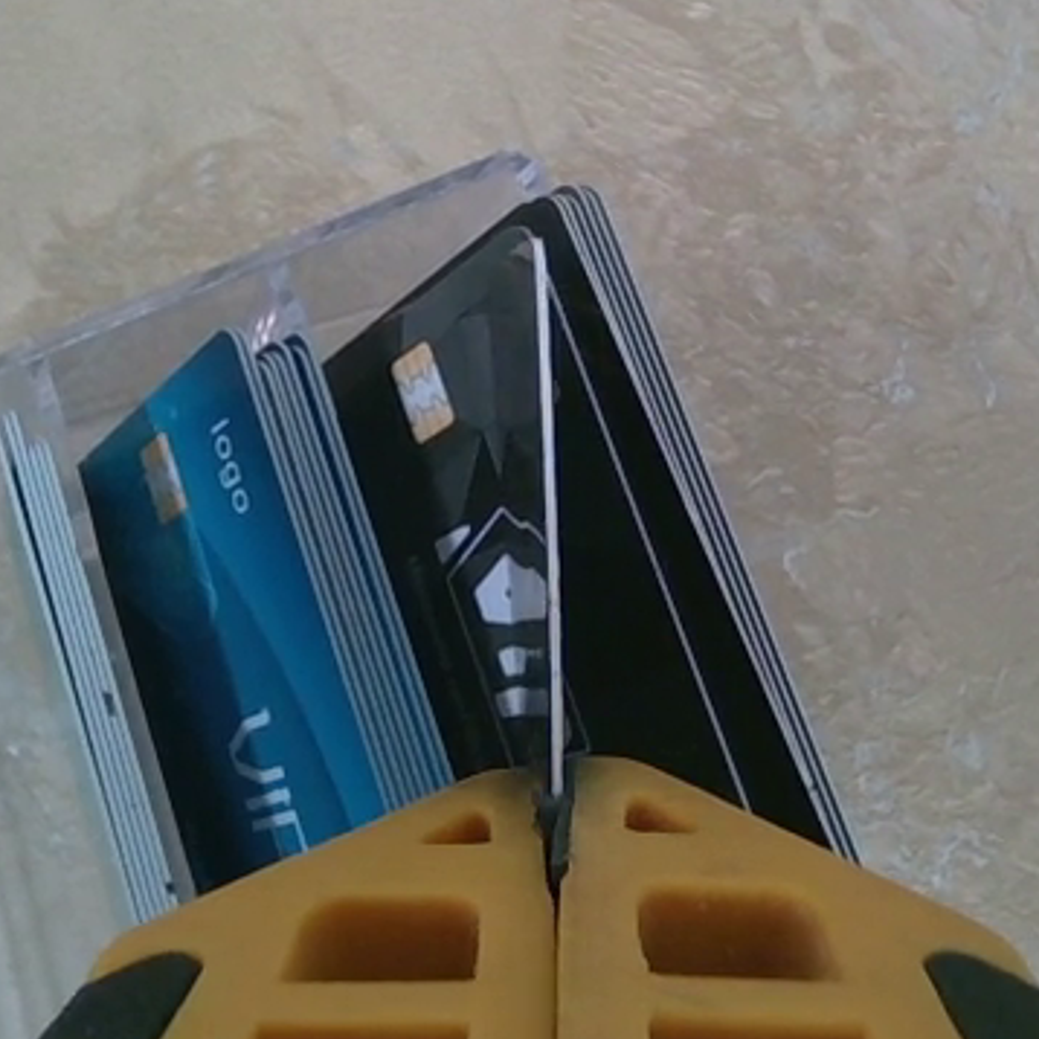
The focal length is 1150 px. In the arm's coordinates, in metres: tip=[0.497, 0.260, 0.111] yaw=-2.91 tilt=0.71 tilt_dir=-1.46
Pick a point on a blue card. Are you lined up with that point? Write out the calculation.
Blue card: at (230, 619)
Going straight down, the gripper lands at: (510, 751)
Gap right in the image ≈ -0.037 m
Gap up in the image ≈ 0.019 m
Image right, in the arm's axes = (cos(yaw), sin(yaw)) = (cos(-2.91), sin(-2.91)) = (-0.973, -0.230)
Image up, in the arm's axes = (-sin(yaw), cos(yaw)) = (0.230, -0.973)
Move = gap right * image right + gap up * image up = -0.037 * (-0.973, -0.230) + 0.019 * (0.230, -0.973) = (0.040, -0.010) m
Target = tip + move = (0.497, 0.260) + (0.040, -0.010) = (0.537, 0.250) m
Length of the move = sqrt(0.040^2 + (-0.010)^2) = 0.041 m
Lined up (within 0.02 m)? 0.041 >= 0.02, so no
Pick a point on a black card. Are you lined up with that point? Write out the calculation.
Black card: at (462, 503)
Going straight down, the gripper lands at: (510, 751)
Gap right in the image ≈ -0.009 m
Gap up in the image ≈ 0.031 m
Image right, in the arm's axes = (cos(yaw), sin(yaw)) = (cos(-2.91), sin(-2.91)) = (-0.973, -0.230)
Image up, in the arm's axes = (-sin(yaw), cos(yaw)) = (0.230, -0.973)
Move = gap right * image right + gap up * image up = -0.009 * (-0.973, -0.230) + 0.031 * (0.230, -0.973) = (0.016, -0.028) m
Target = tip + move = (0.497, 0.260) + (0.016, -0.028) = (0.513, 0.232) m
Length of the move = sqrt(0.016^2 + (-0.028)^2) = 0.032 m
Lined up (within 0.02 m)? 0.032 >= 0.02, so no
